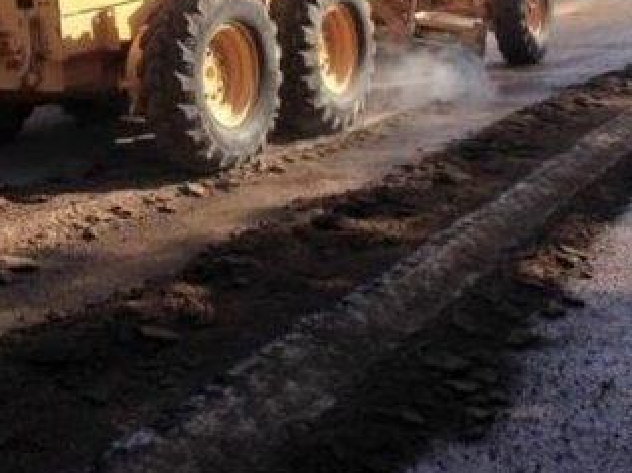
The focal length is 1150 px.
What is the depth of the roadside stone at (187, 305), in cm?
483.2
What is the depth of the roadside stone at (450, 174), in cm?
709.0
